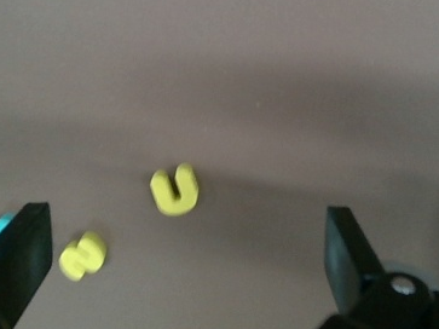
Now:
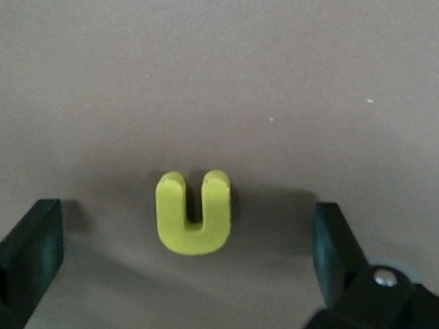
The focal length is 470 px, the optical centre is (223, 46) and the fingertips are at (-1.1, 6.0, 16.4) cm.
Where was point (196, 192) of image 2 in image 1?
[176, 177]
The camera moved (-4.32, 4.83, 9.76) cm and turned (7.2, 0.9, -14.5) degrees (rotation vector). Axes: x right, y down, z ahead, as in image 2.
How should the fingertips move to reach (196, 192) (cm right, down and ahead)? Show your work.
Match in image 1: (176, 177)
Lens distortion: small
Corrected for the turn = (176, 177) rotated by (-7.2, -0.9, 14.5) degrees = (126, 225)
Disparity in x = 126 - 196 = -70 px
Pixels from centre = 126 - 223 = -97 px
Depth = (focal length · move right - pixels from centre · move ahead) / disparity = (470 · (-4.32) - (-97) · 9.76) / (-70) = (-2030.4 - (-946.72)) / (-70) = -1083.68 / (-70) = 15.5 cm
Right of the camera = (x - centre x) · depth / focal length = (196 - 223) · 15.5 / 470 = -0.9 cm
Down from the camera = (y - centre y) · depth / focal length = (192 - 46) · 15.5 / 470 = 4.8 cm
Offset = (right, down, depth) - fingertips = (-0.9, 4.8, 15.5) - (-1.1, 6.0, 16.4) = (0.2, -1.2, -0.9) cm
If I closed now, would that point be between the fingertips? maybe
